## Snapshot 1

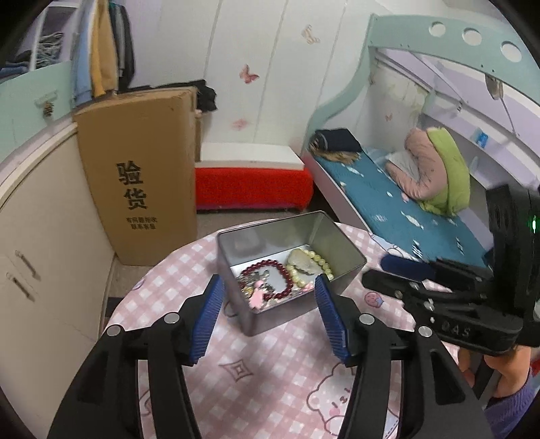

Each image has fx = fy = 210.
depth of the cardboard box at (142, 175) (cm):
66.0
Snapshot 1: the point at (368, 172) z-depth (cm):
133.3
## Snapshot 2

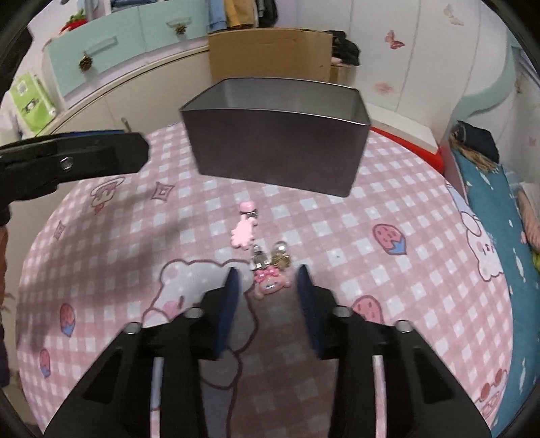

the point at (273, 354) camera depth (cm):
10.1
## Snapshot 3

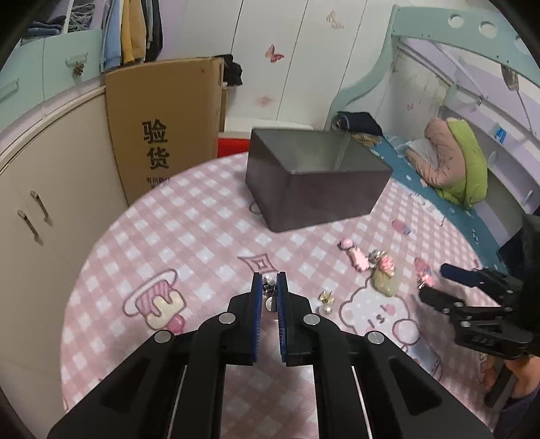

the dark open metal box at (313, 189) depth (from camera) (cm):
17.4
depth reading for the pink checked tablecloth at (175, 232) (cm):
17.9
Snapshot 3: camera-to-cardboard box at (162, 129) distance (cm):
65.3
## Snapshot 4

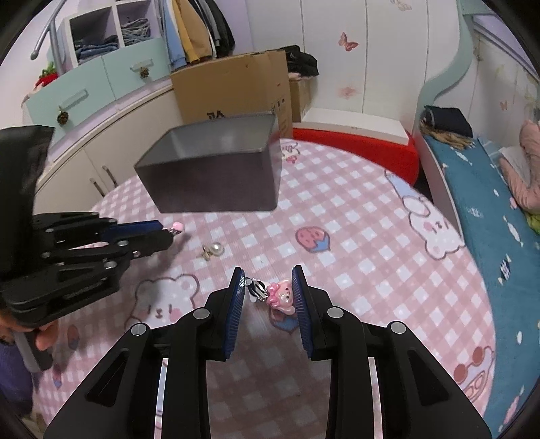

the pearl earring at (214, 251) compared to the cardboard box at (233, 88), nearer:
pearl earring
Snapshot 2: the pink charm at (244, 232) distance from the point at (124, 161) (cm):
9.0
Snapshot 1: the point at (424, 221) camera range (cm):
105.1
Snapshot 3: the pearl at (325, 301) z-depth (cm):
15.9
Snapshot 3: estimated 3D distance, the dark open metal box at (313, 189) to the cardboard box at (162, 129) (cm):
74.0
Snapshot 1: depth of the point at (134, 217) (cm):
77.5
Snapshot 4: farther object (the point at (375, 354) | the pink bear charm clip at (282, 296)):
pink bear charm clip at (282, 296)
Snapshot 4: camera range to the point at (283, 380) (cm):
10.7
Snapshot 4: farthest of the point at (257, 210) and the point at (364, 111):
point at (364, 111)
